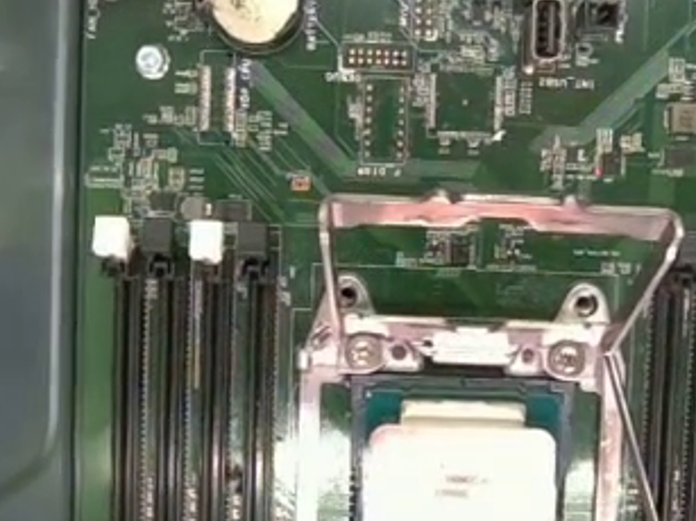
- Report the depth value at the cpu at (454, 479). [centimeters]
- approximately 20.6cm
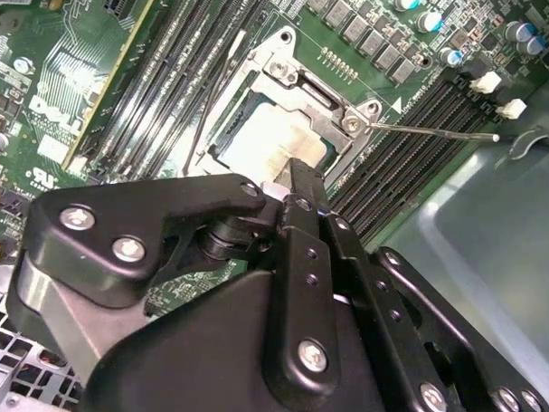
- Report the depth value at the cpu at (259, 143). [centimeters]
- approximately 18.5cm
